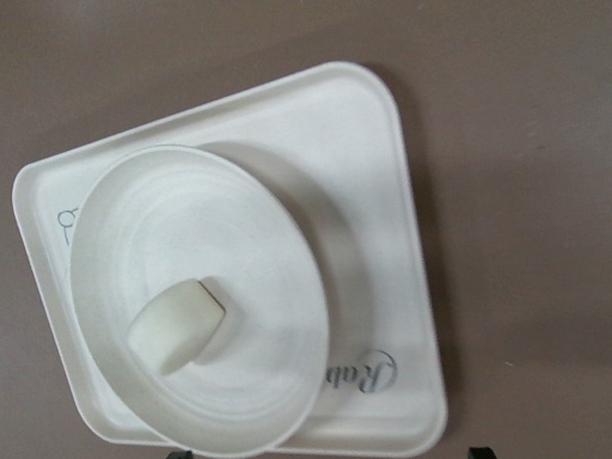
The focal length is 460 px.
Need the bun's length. Taking its longest dimension, the bun measures about 68 millimetres.
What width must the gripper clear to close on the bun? The estimated width of the bun is 47 millimetres.
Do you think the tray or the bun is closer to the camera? Of the tray and the bun, the camera is closer to the tray.
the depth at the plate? The plate lies at roughly 281 millimetres from the camera.
